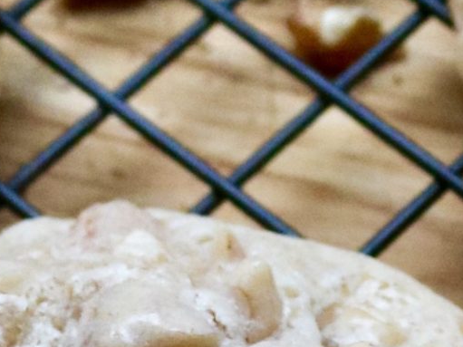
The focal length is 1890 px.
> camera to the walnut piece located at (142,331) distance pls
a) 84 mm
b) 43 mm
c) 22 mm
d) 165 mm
d) 165 mm
